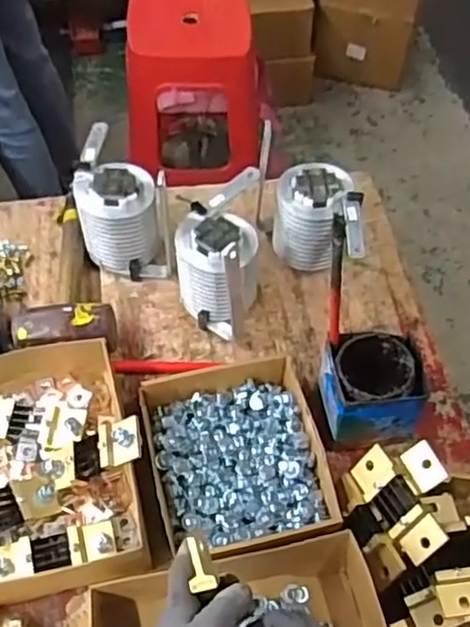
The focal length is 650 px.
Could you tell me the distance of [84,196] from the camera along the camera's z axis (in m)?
0.845

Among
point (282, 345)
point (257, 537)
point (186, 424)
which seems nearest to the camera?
point (257, 537)

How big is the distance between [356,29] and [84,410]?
1990 mm

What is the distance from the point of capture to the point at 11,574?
0.614 metres

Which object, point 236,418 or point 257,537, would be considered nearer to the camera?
point 257,537

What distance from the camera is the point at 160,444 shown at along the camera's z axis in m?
0.717

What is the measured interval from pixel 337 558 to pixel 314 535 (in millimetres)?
33

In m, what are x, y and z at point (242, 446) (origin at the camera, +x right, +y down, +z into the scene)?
(0.009, 0.154, 0.728)

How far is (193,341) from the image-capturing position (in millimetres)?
846

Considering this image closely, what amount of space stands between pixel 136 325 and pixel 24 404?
0.175 m

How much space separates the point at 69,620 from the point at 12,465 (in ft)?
0.607

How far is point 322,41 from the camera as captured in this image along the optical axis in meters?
2.455

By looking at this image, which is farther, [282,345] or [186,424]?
[282,345]

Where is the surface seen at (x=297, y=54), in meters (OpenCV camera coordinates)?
(0.205, -0.793, 2.293)

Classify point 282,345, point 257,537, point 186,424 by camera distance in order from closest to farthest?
point 257,537 → point 186,424 → point 282,345

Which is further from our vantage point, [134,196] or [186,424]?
[134,196]

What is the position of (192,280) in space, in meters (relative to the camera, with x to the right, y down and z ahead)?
(-0.051, -0.032, 0.806)

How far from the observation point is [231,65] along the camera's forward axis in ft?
5.601

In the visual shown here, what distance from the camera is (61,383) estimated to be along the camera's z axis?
0.778 metres

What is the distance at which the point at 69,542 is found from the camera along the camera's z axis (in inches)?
24.75

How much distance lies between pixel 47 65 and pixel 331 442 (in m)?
1.427

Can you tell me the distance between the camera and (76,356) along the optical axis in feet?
2.568

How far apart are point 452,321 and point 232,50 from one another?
0.910m
